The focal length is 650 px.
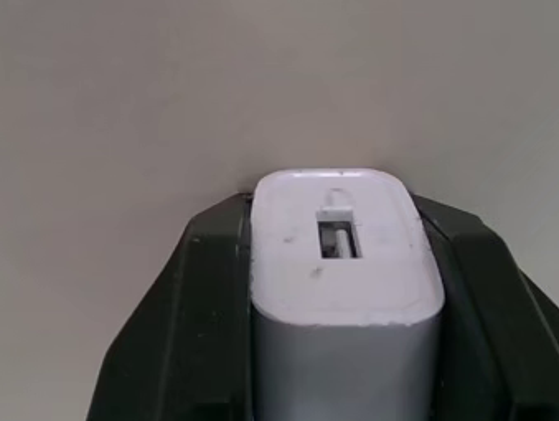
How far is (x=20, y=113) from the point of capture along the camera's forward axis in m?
0.089

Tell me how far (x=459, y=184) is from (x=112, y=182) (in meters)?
0.052

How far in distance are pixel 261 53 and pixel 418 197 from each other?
3.1 centimetres

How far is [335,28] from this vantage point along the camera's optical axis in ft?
0.282

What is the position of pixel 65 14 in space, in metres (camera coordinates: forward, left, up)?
(0.082, 0.028, 0.025)

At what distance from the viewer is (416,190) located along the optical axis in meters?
0.101

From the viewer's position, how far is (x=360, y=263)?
8.0 cm

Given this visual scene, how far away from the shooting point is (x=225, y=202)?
0.092 metres

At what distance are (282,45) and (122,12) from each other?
0.070 feet

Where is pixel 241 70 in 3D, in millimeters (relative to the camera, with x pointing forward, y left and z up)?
(88, 5, 19)

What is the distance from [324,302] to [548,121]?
46 millimetres

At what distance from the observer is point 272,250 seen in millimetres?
82

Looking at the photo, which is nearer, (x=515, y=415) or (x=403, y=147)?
(x=515, y=415)

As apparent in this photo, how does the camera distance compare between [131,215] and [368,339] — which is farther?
[131,215]

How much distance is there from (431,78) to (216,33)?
0.100 feet

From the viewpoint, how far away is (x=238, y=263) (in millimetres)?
76

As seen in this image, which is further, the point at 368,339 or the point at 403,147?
the point at 403,147

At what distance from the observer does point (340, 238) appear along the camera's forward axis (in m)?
0.086

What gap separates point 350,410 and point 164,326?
2.5 centimetres

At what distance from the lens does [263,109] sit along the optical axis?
9.2 cm

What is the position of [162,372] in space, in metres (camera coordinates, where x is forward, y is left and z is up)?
(0.064, 0.011, -0.016)
